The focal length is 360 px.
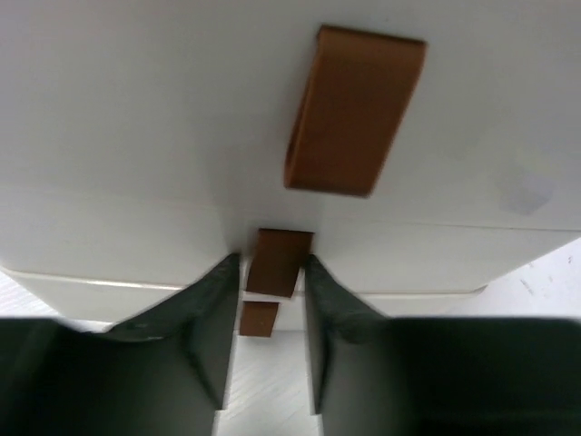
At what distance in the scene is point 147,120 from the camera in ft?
0.29

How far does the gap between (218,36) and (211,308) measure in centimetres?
6.2

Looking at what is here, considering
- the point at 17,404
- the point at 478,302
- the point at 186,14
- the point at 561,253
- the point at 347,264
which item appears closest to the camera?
the point at 17,404

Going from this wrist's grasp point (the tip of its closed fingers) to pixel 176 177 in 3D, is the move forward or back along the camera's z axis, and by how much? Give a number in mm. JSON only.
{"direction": "back", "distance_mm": 44}

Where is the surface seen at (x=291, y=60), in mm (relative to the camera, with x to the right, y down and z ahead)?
(2, -34, 74)

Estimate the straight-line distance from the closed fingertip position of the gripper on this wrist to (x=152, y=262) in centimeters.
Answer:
5.1

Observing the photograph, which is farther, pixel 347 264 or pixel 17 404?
pixel 347 264

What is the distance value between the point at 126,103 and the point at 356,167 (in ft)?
0.19

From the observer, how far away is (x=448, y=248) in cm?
14.8

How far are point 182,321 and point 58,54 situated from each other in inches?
2.43

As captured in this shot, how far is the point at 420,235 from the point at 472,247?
29 mm

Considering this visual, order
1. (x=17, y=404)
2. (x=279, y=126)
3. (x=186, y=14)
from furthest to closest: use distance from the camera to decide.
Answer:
(x=279, y=126), (x=186, y=14), (x=17, y=404)

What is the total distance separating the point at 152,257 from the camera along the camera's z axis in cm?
14.7

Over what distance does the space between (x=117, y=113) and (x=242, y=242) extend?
67 mm

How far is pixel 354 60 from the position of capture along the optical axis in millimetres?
72

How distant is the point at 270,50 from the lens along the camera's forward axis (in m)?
0.07

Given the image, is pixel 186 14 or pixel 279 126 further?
pixel 279 126

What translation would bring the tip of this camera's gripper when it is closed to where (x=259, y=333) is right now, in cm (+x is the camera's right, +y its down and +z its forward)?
(-0.9, 5.0, 6.1)

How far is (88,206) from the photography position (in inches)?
4.57

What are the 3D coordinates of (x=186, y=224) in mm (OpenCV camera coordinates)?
(-34, 1, 126)

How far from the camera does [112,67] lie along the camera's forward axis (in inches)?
2.97

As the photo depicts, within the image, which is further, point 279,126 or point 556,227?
point 556,227

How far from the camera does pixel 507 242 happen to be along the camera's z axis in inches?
5.80

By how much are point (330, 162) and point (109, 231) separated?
86 mm

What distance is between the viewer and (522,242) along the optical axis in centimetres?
14.7

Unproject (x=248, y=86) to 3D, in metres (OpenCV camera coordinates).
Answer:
(-0.008, -0.030, 0.080)

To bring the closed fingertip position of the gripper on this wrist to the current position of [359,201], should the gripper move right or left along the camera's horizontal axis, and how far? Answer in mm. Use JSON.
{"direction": "right", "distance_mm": 30}
